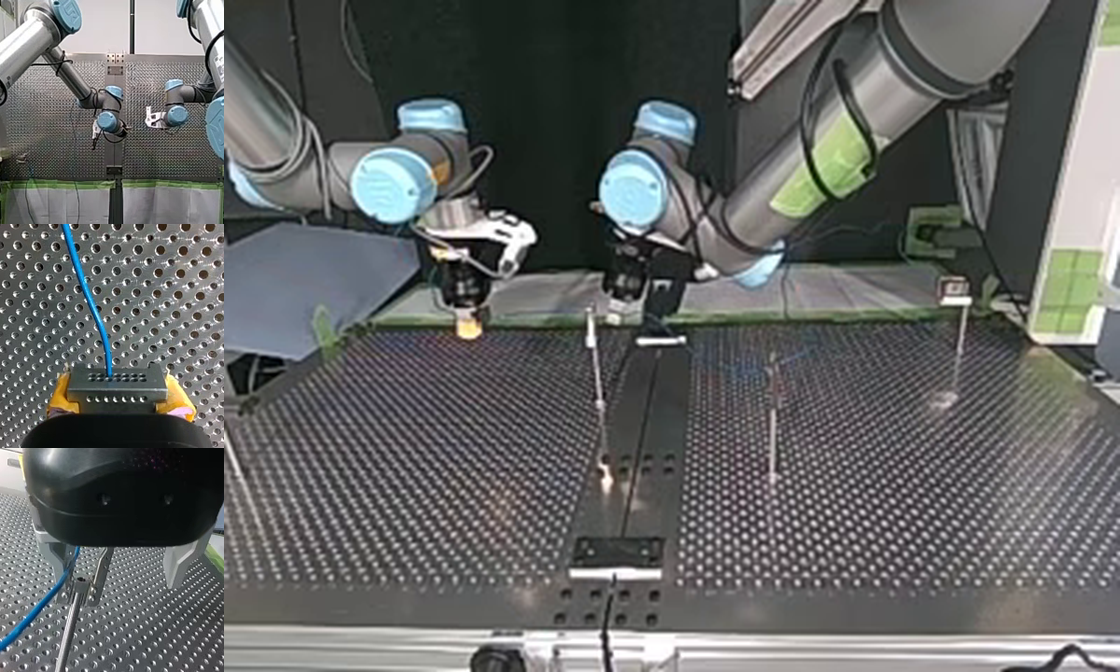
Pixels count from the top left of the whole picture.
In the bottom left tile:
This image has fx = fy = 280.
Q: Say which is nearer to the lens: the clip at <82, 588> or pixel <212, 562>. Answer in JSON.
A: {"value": "clip at <82, 588>"}
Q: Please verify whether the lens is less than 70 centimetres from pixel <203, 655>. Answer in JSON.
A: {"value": true}
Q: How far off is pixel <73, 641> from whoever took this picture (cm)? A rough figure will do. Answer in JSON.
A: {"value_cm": 32}
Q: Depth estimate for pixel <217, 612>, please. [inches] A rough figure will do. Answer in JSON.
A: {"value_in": 18}
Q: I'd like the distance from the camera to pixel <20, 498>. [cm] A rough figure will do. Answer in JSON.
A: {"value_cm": 72}
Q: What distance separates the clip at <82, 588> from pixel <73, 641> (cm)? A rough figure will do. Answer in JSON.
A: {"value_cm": 14}
